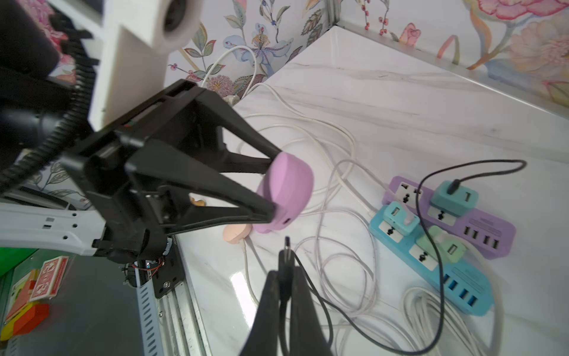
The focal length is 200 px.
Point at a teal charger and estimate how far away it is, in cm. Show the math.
Position in the image: (453, 197)
Edges: (448, 213), (460, 185)
Size in the image = sqrt((460 - 448)^2 + (213 - 185)^2) = 30 px
Physical size ≈ 4.2 cm
Distance = focal length * physical size / size in the image = 200 * 4.2 / 30 = 28.0 cm
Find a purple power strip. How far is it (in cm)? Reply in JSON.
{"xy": [480, 221], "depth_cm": 28.1}
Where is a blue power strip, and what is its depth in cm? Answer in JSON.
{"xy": [462, 293], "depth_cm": 26.1}
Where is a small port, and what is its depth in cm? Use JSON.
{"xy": [287, 221], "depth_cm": 12.7}
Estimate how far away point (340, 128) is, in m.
0.460
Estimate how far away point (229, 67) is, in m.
0.623
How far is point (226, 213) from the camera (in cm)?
12.4
